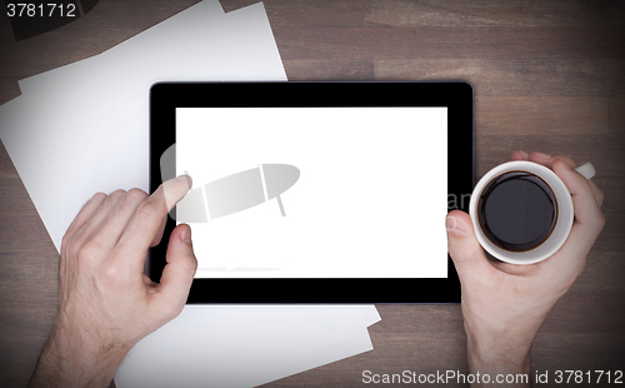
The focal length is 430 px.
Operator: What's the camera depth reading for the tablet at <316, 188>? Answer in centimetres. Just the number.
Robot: 34.9
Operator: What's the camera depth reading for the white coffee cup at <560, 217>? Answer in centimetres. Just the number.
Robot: 28.8
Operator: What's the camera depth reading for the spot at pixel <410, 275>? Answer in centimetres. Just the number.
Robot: 34.9
